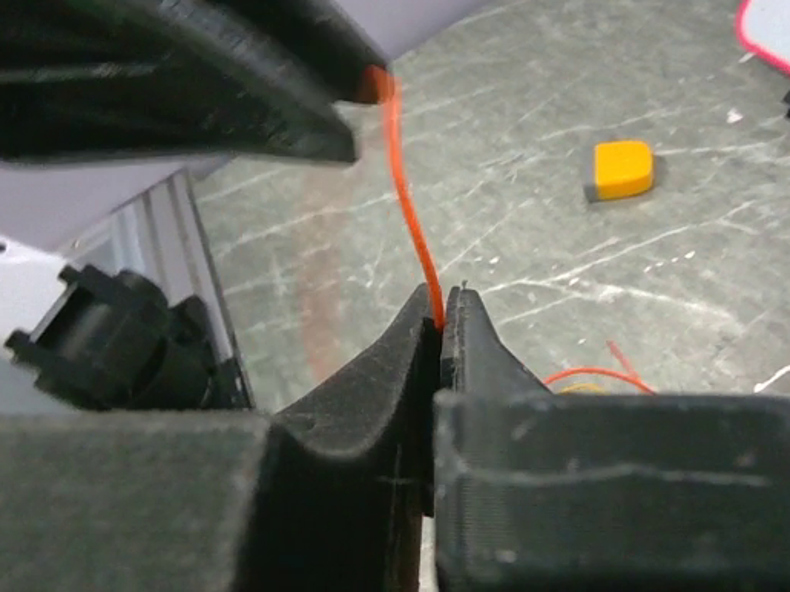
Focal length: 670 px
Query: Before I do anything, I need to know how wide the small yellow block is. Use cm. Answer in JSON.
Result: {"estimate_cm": 4.8}
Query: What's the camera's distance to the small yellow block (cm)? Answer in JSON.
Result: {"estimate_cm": 49.8}
